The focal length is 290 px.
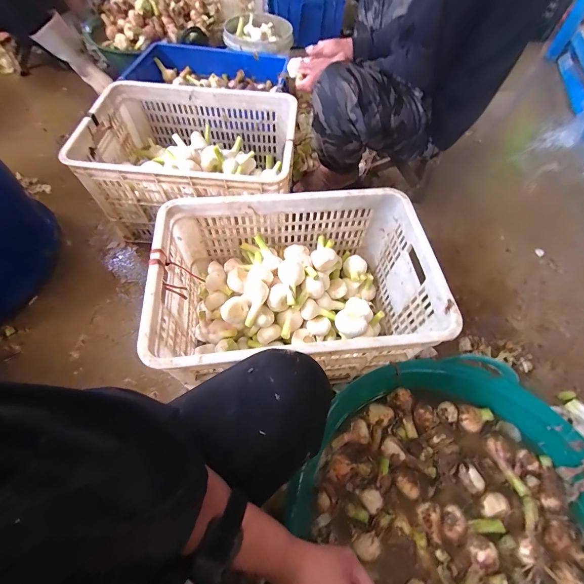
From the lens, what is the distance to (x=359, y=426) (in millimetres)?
587

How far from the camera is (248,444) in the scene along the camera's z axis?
346 mm

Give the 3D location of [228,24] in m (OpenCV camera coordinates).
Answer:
(-0.247, -1.043, 1.136)

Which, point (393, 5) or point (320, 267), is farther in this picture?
point (393, 5)

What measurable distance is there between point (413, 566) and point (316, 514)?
0.566 feet

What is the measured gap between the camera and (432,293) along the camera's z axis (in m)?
0.56

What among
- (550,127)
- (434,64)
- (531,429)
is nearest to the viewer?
(531,429)

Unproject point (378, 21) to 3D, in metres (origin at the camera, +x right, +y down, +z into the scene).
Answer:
(0.275, -0.862, 0.930)

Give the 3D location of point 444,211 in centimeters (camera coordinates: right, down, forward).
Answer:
(54.9, -28.8, 105.0)

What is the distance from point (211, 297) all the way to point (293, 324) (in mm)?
208

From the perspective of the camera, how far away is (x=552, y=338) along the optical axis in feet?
2.66

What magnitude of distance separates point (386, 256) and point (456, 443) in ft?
1.43

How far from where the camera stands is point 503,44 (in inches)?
24.36

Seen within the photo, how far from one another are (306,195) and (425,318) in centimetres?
35.7

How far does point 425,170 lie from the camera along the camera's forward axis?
3.665 feet

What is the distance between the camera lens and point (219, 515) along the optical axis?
30.0 cm

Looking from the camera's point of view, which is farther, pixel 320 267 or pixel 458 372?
pixel 320 267

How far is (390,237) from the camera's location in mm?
728

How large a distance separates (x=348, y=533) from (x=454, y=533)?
0.18 meters

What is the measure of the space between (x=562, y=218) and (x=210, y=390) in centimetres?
145.4

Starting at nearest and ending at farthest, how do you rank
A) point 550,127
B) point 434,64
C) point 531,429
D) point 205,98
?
point 531,429 → point 434,64 → point 205,98 → point 550,127

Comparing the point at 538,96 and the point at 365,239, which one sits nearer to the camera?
the point at 365,239

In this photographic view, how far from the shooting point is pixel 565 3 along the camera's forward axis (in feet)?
5.22
